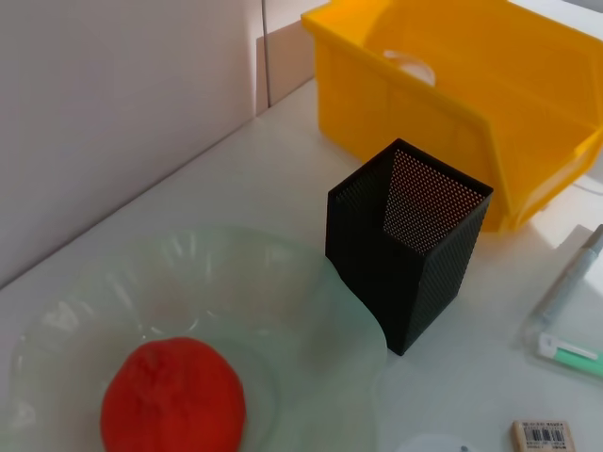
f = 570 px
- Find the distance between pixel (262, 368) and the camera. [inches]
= 15.2
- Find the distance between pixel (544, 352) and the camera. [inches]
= 15.0
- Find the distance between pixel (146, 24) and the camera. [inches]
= 16.4
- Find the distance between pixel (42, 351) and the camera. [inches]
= 14.0
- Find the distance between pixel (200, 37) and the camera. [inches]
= 18.3
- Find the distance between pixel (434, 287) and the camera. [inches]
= 14.1
